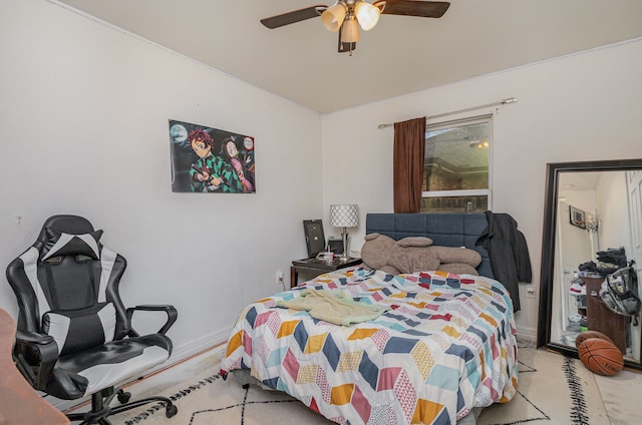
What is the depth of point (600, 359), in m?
2.37
